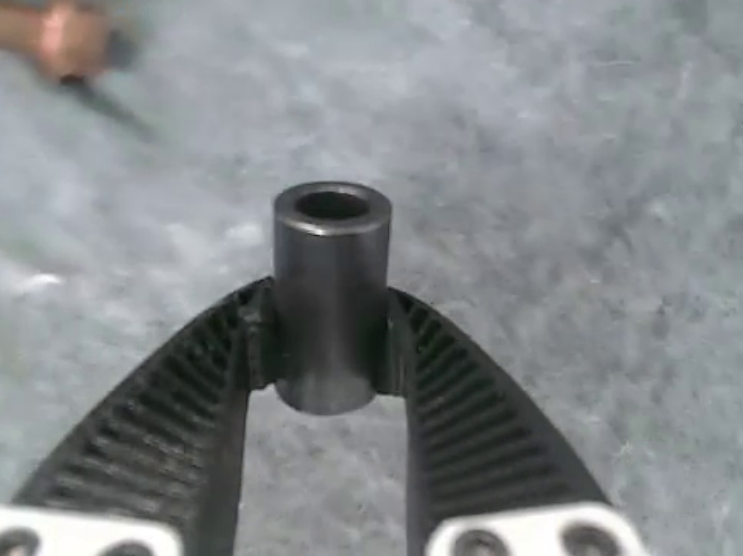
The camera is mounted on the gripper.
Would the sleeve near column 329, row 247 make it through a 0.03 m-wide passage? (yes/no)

Yes.

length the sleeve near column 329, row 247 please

0.040 m.

